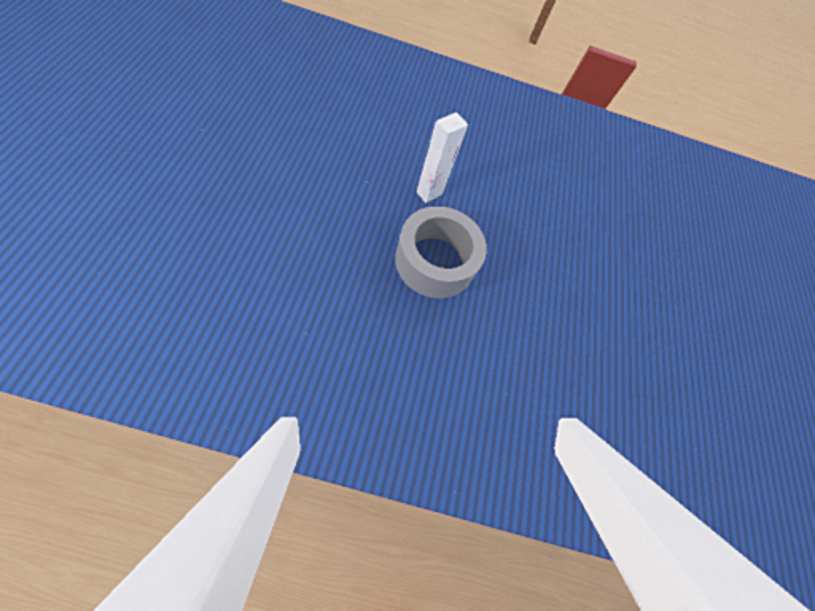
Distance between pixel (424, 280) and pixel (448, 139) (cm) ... 17.1
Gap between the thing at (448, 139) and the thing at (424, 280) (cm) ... 4.4
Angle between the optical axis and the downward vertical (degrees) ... 26
